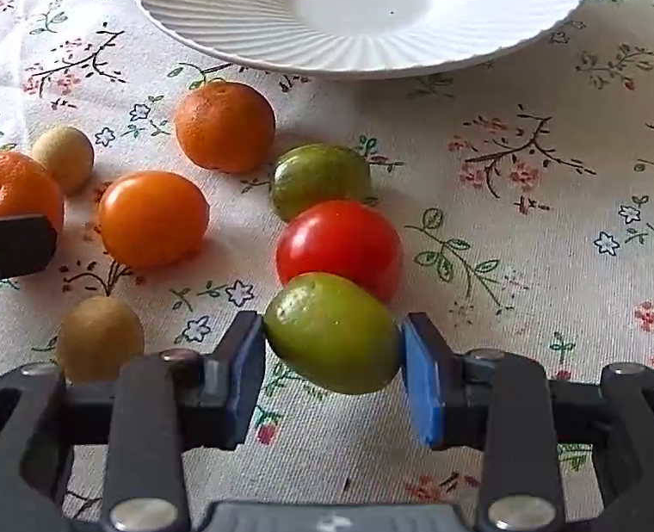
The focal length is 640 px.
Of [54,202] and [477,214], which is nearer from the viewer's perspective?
[54,202]

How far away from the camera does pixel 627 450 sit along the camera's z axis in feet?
0.239

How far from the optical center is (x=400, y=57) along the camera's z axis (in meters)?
0.225

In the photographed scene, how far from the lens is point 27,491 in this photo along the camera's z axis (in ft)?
0.196

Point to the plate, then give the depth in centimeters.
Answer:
[363, 26], 28.1 centimeters

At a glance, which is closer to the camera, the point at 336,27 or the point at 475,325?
the point at 475,325

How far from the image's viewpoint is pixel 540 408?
8.1cm

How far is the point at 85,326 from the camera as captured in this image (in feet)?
0.505

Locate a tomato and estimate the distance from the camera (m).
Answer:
(339,247), 0.181 m

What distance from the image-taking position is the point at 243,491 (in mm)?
167

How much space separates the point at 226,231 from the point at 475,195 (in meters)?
0.090

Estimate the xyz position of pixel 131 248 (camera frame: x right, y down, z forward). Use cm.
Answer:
(-6.4, -0.5, 20.2)

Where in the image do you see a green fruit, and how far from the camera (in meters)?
(333, 333), 0.137 meters

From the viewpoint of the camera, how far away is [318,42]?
0.857 feet

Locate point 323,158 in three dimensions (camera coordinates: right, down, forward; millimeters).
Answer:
(-1, -35, 206)

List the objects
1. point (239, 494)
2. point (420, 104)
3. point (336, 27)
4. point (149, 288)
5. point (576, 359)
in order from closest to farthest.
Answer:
point (239, 494) < point (576, 359) < point (149, 288) < point (420, 104) < point (336, 27)

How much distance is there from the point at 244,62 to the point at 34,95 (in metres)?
0.124

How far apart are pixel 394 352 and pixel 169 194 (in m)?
0.101

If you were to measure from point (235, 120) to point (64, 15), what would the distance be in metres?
0.158

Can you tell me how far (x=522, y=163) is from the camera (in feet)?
0.763
